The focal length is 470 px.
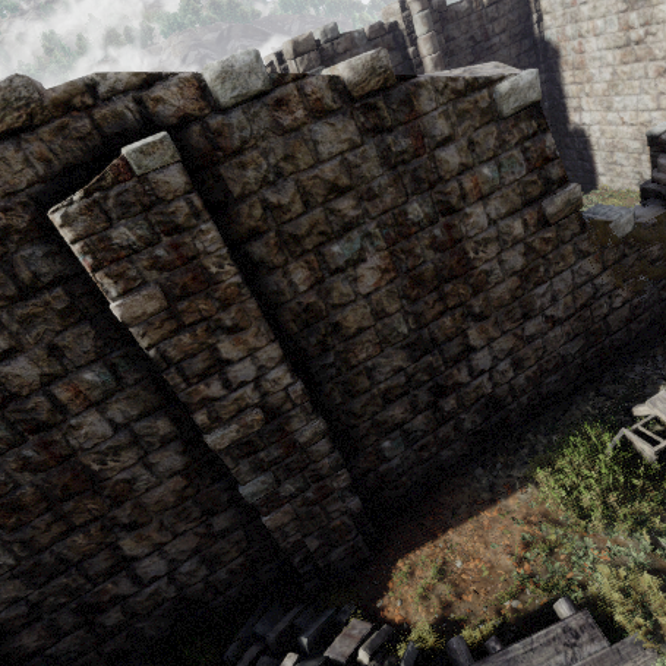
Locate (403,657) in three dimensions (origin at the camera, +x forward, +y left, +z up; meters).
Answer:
(6.00, -0.88, -3.88)

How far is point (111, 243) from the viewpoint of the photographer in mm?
4837

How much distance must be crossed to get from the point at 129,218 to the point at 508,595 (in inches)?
259

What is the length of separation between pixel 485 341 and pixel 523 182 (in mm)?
2595

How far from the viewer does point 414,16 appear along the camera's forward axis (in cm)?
1348

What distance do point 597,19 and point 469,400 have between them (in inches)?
524

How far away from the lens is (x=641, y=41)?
12112mm

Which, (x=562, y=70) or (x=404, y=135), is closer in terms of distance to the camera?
(x=404, y=135)

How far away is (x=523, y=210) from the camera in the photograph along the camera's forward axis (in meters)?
6.81

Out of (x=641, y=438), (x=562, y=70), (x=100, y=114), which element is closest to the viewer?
(x=100, y=114)

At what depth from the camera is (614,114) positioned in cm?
1417

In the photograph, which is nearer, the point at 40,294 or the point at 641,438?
the point at 40,294

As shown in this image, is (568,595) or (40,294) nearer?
(40,294)

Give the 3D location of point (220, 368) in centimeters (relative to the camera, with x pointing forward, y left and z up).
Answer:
(576, 131, -39)

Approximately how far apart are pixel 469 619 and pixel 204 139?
22.3 feet

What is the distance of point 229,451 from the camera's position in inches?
246

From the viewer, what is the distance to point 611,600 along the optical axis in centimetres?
580

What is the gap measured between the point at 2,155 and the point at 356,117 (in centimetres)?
364

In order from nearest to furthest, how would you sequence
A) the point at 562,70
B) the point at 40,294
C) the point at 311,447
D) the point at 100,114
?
the point at 100,114 < the point at 40,294 < the point at 311,447 < the point at 562,70

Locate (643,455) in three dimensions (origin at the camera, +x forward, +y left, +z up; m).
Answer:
(6.81, -4.63, -1.82)

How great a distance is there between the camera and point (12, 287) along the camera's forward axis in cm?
508

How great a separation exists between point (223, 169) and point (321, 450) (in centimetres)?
392

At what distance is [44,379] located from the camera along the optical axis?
18.2 ft
